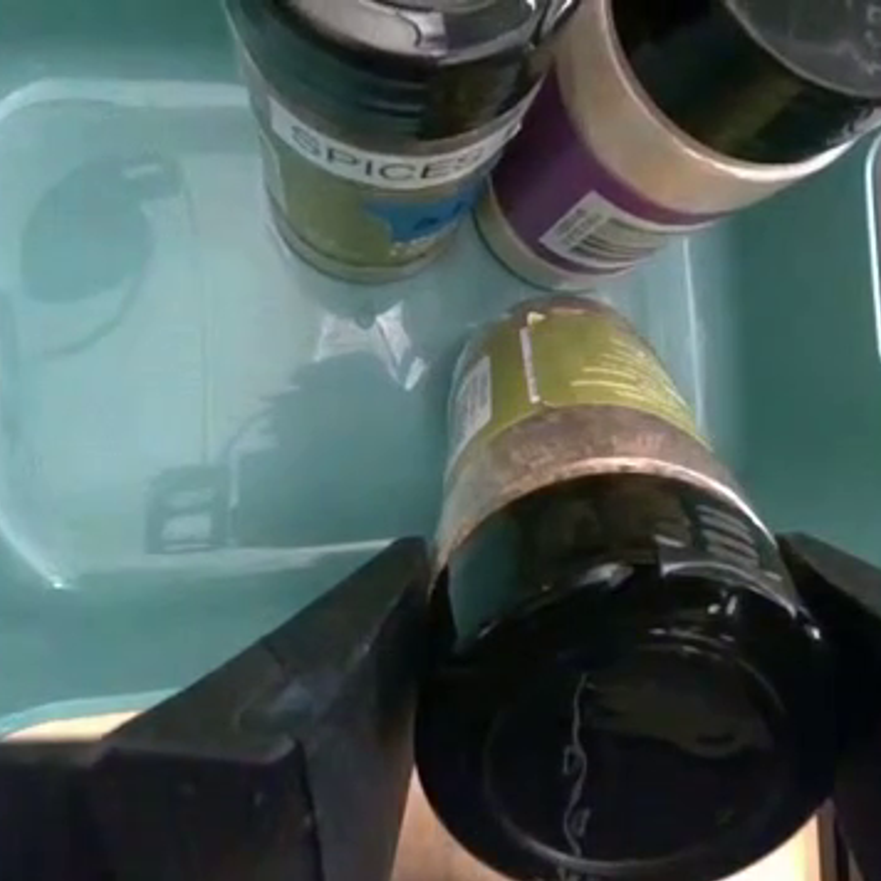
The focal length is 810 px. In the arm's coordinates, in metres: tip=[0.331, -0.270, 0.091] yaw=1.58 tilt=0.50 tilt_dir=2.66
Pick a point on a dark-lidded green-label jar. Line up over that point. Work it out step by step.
Dark-lidded green-label jar: at (590, 545)
Where the gripper would land: (590, 582)
Offset right in the picture ~ -0.010 m
Offset up in the picture ~ 0.006 m
Picture right, in the arm's axes = (cos(yaw), sin(yaw)) = (cos(1.58), sin(1.58)) = (-0.009, 1.000)
Picture up, in the arm's axes = (-sin(yaw), cos(yaw)) = (-1.000, -0.009)
Move = offset right * picture right + offset up * picture up = -0.010 * (-0.009, 1.000) + 0.006 * (-1.000, -0.009) = (-0.006, -0.010) m
Target = tip + move = (0.331, -0.270) + (-0.006, -0.010) = (0.325, -0.280) m
Length of the move = sqrt((-0.006)**2 + (-0.010)**2) = 0.012 m
Lined up before the move (within 0.02 m)? 0.012 < 0.02, so yes
